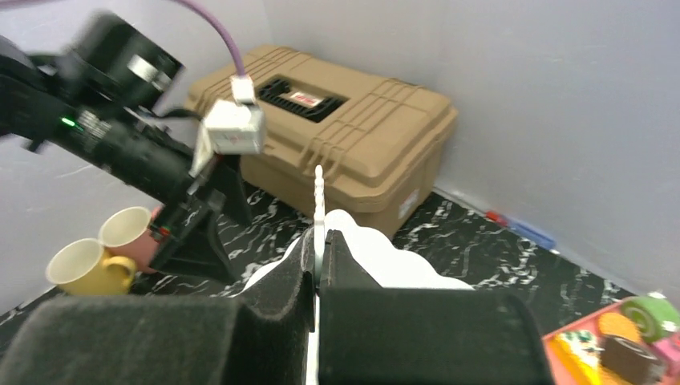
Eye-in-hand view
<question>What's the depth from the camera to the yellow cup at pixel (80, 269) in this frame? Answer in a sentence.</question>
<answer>The yellow cup at pixel (80, 269) is at a depth of 0.549 m.</answer>
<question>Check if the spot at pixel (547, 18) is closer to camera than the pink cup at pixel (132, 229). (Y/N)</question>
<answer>Y.</answer>
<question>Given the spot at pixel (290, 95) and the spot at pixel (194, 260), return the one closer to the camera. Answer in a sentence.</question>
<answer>Between the spot at pixel (290, 95) and the spot at pixel (194, 260), the one closer to the camera is the spot at pixel (194, 260).</answer>
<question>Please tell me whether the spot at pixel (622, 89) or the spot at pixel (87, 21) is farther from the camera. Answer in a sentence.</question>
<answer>From the camera's viewpoint, the farther of the spot at pixel (622, 89) and the spot at pixel (87, 21) is the spot at pixel (87, 21).</answer>
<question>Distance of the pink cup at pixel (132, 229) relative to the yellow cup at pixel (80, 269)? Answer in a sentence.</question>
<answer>The actual distance between the yellow cup at pixel (80, 269) and the pink cup at pixel (132, 229) is close to 0.093 m.</answer>
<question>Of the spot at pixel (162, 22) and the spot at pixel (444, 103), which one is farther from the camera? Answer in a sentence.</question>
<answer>Between the spot at pixel (444, 103) and the spot at pixel (162, 22), the one lying at greater depth is the spot at pixel (162, 22).</answer>
